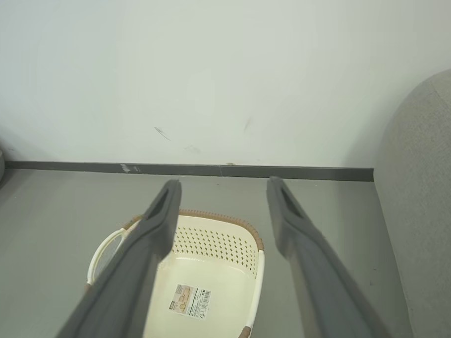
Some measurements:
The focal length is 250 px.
Prompt: What is the distance between the white care label at pixel <190, 300> and the basket at pixel <209, 273>, measured point to point, in m?
Response: Roughly 0.07 meters

Prompt: Give the true size of the white care label at pixel <190, 300> along its longest axis. Give it in m.
Response: Roughly 0.08 meters

